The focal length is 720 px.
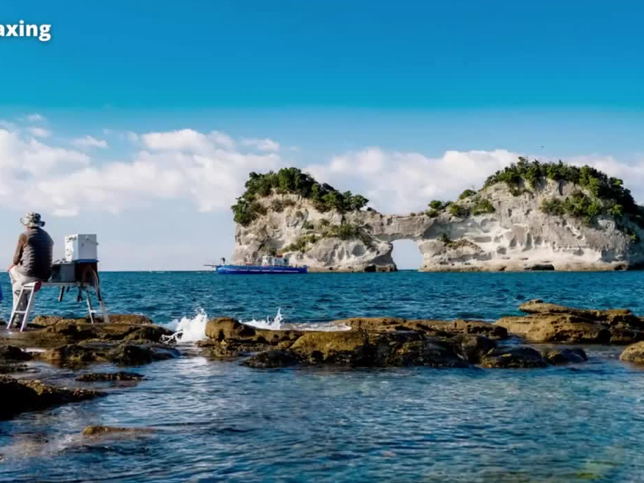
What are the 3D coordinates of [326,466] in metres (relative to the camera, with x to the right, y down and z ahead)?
(0.05, 2.37, 7.61)

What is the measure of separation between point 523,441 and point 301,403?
3.61m

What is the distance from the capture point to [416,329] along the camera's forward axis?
2263 centimetres

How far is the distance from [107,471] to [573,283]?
74.8m

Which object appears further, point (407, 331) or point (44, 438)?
point (407, 331)

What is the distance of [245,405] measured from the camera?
10.9m

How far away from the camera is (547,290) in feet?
200

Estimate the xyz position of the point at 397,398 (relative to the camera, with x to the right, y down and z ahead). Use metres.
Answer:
(1.21, 2.51, 11.58)

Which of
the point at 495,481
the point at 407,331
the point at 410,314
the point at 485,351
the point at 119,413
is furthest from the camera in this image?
the point at 410,314

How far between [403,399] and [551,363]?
19.8 feet

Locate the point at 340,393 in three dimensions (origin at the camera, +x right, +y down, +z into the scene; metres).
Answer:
(0.30, 2.53, 12.00)

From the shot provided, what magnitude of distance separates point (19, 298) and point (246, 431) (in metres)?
13.3

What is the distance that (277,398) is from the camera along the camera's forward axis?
1150 cm

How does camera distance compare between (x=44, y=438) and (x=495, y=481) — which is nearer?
(x=495, y=481)

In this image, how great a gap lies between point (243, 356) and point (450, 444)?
9122 millimetres

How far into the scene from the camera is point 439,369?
49.3 ft

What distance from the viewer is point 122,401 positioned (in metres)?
11.0

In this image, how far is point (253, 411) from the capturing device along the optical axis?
10426 millimetres

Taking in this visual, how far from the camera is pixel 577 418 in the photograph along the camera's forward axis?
10.3 meters

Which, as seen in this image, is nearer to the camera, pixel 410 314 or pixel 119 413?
pixel 119 413

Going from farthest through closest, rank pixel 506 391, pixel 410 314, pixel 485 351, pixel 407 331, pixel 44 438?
pixel 410 314 > pixel 407 331 > pixel 485 351 > pixel 506 391 > pixel 44 438

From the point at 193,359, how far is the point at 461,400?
7409 millimetres

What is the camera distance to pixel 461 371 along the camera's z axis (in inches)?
581
